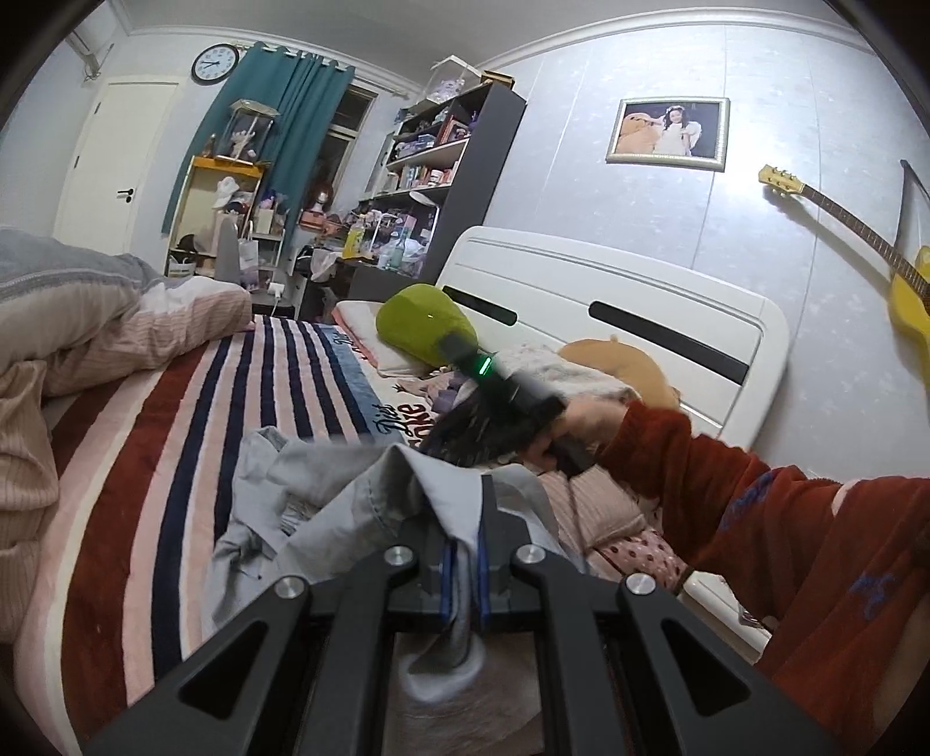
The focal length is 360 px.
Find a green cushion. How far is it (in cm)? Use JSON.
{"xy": [421, 313], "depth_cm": 108.6}
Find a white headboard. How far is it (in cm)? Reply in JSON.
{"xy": [718, 339], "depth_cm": 74.4}
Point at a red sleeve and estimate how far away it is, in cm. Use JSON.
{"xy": [715, 492], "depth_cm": 29.6}
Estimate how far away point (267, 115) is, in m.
1.768
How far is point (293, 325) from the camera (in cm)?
125.3
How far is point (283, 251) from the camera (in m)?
2.442
